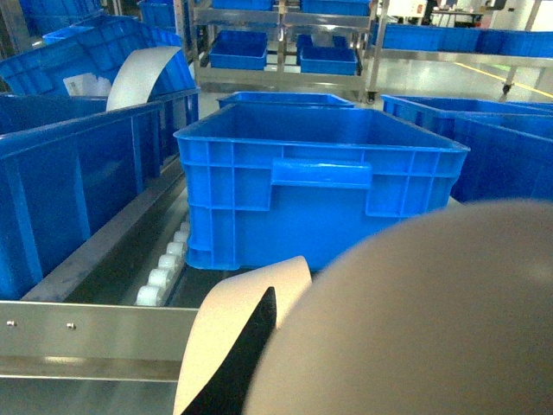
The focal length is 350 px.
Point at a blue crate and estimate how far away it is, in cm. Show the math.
Pixel: (296, 181)
Edge pixels: (188, 187), (451, 185)
Size in the image = sqrt((451 - 188)**2 + (187 - 185)**2) = 263 px
Real size ~ 28.6 cm
Distance = focal length * real size / size in the image = 350 * 28.6 / 263 = 38.1 cm
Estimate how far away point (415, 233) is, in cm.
6.6
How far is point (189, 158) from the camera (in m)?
0.361
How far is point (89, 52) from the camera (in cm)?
70.9
